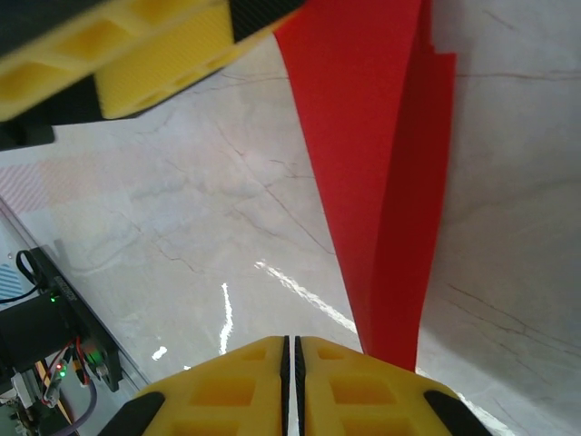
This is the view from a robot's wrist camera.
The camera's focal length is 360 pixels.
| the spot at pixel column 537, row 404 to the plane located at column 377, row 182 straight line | 2.5 inches |
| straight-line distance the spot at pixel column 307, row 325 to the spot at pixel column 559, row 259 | 3.2 inches |
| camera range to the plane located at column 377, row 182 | 3.5 inches |
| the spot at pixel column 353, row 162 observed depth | 3.6 inches |
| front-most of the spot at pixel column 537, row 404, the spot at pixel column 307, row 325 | The spot at pixel column 537, row 404 |
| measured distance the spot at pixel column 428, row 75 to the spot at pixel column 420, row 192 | 1.0 inches |
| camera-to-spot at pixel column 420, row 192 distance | 3.3 inches |
